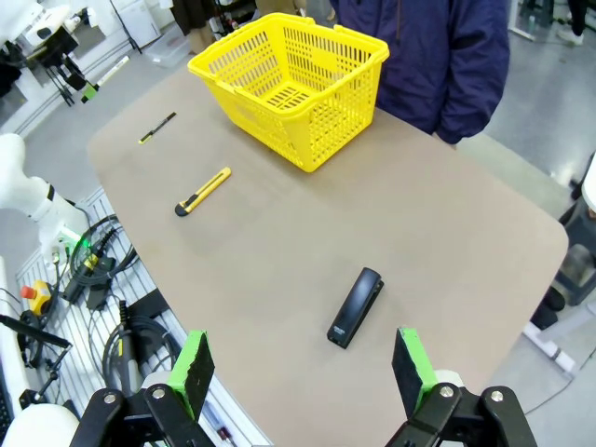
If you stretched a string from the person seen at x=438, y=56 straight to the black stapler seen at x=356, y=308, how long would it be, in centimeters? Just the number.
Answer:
57.0
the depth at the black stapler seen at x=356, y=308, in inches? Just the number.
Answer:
18.0
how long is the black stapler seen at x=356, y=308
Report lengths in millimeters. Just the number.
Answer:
115
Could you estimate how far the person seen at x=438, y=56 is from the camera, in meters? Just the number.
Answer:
0.630
